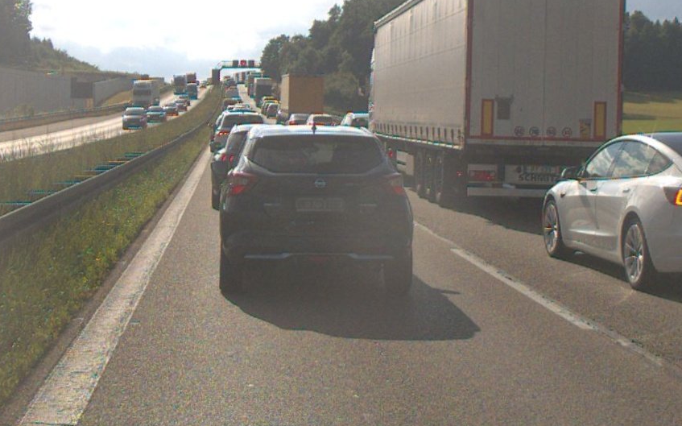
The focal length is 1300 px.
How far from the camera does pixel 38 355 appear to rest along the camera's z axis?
823cm

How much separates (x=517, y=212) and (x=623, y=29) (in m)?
3.35

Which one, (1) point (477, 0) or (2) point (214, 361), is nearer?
(2) point (214, 361)

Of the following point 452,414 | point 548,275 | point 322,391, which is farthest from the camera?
point 548,275

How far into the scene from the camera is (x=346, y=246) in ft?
36.5

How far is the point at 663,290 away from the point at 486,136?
8.93 m

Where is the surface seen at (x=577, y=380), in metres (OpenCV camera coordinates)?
(1.39, 0.94, 7.86)

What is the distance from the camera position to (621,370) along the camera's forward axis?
27.4 ft

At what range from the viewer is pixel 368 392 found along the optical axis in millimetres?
7446

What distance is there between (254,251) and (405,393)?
397 cm

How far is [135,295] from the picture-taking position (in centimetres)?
1134

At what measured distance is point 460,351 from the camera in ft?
29.3

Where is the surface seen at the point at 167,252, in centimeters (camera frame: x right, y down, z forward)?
(-201, 44, 1502)

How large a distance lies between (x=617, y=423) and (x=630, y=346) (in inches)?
96.5

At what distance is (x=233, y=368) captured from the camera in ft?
26.7

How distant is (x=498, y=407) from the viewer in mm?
7080

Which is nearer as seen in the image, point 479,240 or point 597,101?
point 479,240

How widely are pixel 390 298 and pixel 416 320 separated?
1273mm

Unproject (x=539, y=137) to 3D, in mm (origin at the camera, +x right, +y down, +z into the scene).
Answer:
(3168, -1168, 21047)

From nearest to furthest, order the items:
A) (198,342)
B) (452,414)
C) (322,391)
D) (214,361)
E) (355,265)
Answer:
1. (452,414)
2. (322,391)
3. (214,361)
4. (198,342)
5. (355,265)

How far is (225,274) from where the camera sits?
13031 mm

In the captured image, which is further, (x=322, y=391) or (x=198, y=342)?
(x=198, y=342)

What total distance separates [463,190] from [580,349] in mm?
14278
